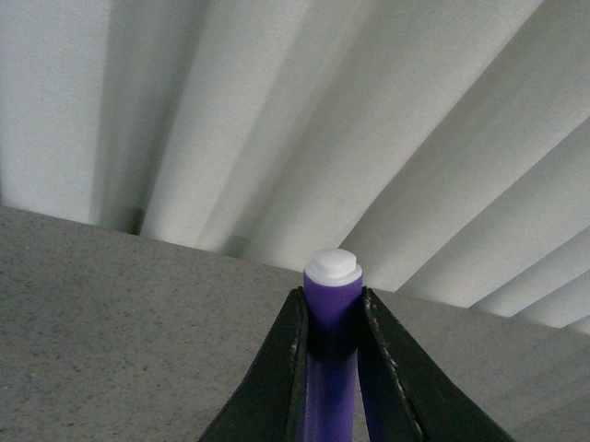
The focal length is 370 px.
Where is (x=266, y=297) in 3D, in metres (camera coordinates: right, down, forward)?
(-0.034, 0.088, 0.454)

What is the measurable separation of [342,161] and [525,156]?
194mm

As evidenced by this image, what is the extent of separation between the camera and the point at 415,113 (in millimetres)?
340

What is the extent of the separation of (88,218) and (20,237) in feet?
0.22

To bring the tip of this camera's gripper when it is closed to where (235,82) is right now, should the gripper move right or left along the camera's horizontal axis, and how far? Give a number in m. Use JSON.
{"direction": "left", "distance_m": 0.058}

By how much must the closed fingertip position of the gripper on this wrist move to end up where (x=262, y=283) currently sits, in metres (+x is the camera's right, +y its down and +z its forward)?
(-0.050, 0.051, 0.369)

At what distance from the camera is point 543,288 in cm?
57.0

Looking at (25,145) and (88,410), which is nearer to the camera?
(88,410)

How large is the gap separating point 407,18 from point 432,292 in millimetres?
382

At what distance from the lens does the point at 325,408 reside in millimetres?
98

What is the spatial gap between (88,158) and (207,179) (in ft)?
0.36

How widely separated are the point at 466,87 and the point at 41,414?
0.42 metres

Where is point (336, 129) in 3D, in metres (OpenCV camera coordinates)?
(0.042, -0.098, 0.372)

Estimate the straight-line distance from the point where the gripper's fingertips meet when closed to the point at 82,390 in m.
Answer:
0.26

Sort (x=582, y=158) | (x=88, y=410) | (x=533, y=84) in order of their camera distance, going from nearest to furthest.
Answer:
1. (x=88, y=410)
2. (x=533, y=84)
3. (x=582, y=158)

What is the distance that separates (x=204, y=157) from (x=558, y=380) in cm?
75.2

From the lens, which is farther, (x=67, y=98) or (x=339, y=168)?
(x=339, y=168)

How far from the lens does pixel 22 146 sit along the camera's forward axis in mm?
324

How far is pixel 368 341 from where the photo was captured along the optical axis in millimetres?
80

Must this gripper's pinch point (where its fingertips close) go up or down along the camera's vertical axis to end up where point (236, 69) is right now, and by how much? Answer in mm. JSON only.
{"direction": "up", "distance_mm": 148}

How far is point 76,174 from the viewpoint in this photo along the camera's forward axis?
34.5cm

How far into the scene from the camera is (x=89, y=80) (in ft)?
0.94

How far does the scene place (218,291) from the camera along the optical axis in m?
0.42

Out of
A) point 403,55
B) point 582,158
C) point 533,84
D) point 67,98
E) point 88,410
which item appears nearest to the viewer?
point 88,410

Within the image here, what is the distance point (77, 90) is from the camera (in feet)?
0.96

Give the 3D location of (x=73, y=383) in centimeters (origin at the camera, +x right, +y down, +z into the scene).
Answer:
(-16.6, 11.8, 27.4)
